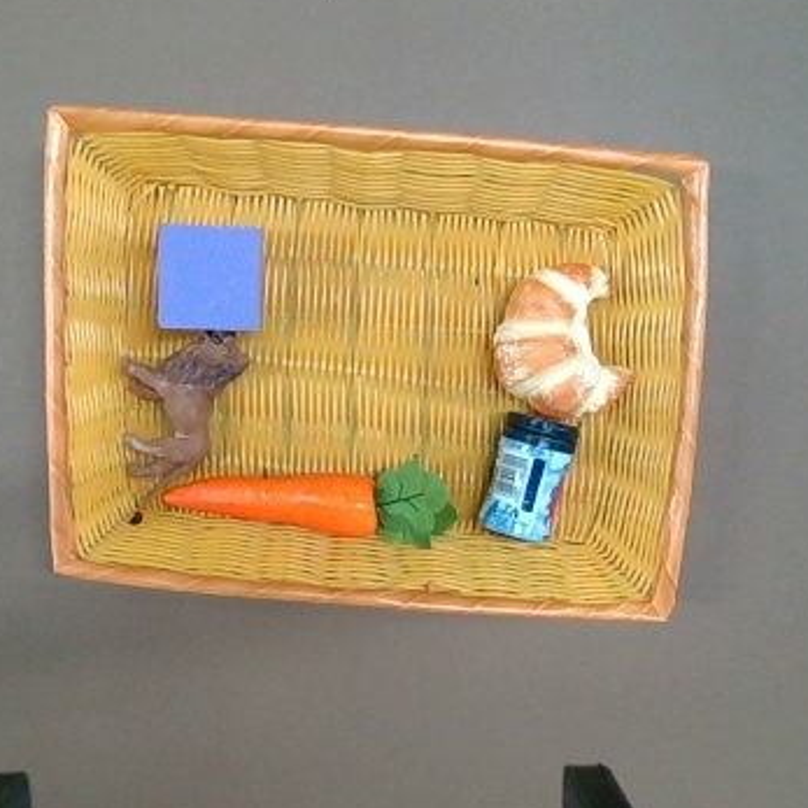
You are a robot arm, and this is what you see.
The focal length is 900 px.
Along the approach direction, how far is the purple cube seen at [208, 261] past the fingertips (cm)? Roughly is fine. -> 38 cm forward.
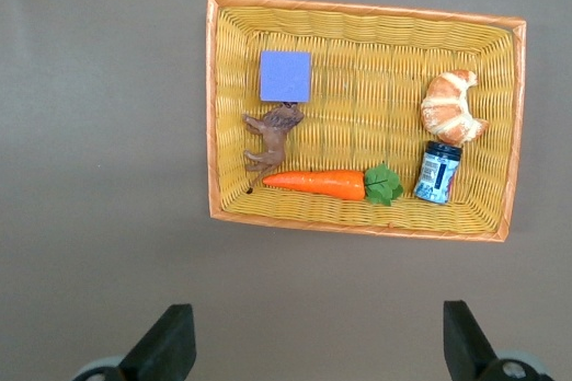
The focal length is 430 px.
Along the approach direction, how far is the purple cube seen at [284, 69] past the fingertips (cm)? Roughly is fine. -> 37 cm forward.
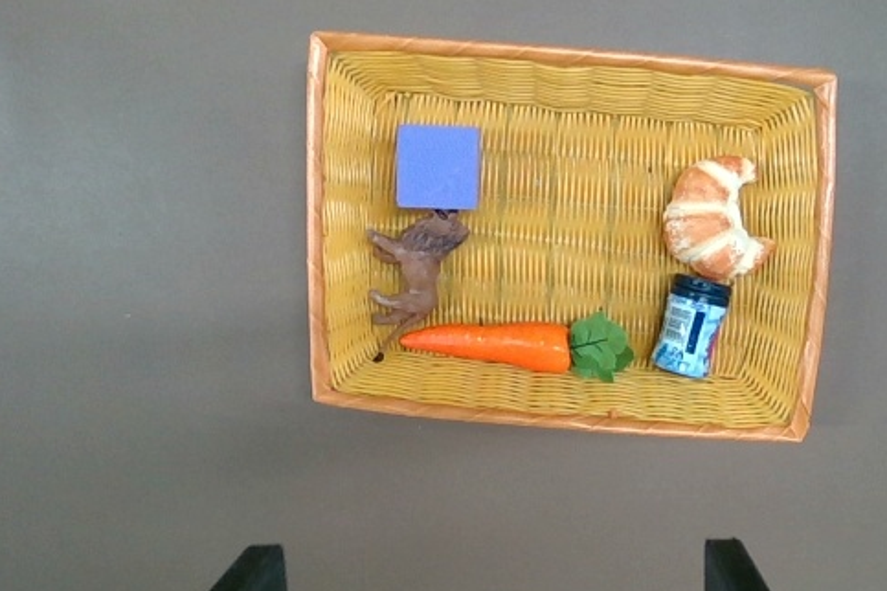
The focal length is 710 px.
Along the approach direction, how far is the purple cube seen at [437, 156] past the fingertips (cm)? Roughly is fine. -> 37 cm forward.
